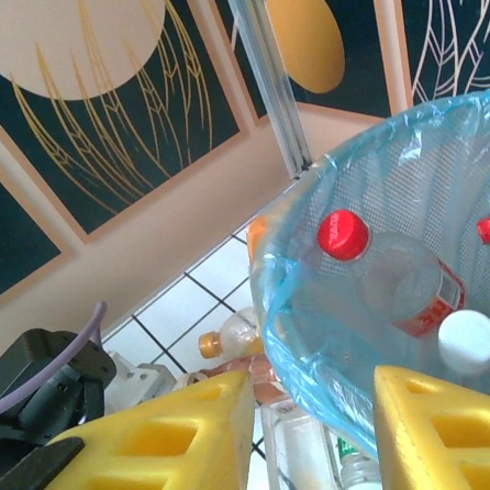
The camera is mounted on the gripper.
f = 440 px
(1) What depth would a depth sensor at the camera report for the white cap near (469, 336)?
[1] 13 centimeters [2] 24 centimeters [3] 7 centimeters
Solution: [2] 24 centimeters
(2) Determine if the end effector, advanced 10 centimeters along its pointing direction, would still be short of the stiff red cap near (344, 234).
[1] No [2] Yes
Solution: [2] Yes
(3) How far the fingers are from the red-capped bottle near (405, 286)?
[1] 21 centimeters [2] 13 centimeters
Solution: [1] 21 centimeters
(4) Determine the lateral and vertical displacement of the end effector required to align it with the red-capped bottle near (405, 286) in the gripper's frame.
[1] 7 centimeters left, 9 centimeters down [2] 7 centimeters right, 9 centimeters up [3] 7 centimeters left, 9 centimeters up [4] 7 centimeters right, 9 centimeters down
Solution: [4] 7 centimeters right, 9 centimeters down
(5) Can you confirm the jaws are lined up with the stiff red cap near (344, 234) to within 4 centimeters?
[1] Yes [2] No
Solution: [2] No
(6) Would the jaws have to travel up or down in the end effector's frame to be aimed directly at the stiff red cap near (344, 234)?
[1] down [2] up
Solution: [1] down
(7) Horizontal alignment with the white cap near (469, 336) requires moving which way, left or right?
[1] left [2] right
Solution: [2] right
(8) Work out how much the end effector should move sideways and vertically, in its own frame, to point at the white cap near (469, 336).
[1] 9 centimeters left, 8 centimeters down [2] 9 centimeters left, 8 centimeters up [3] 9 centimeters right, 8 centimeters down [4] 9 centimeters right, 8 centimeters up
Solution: [3] 9 centimeters right, 8 centimeters down
